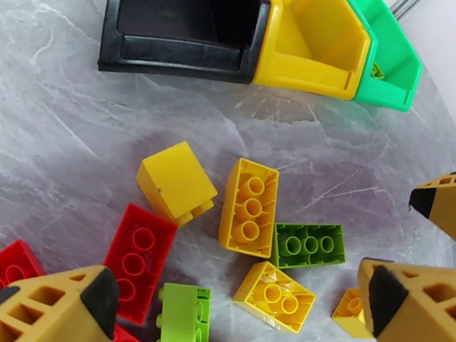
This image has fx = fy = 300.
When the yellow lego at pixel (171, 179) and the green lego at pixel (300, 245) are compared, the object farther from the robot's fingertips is the green lego.
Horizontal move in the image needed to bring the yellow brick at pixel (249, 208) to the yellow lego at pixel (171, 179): left.
